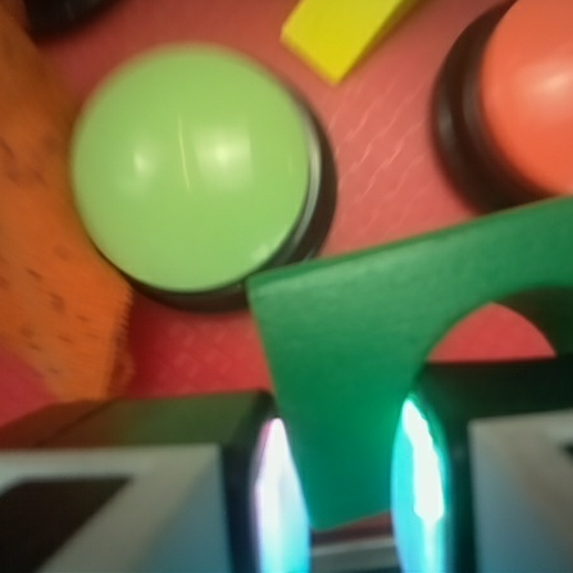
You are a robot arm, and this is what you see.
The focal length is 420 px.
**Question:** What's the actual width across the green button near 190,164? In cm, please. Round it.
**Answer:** around 7 centimetres

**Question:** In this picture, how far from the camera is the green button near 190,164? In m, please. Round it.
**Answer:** around 0.12 metres

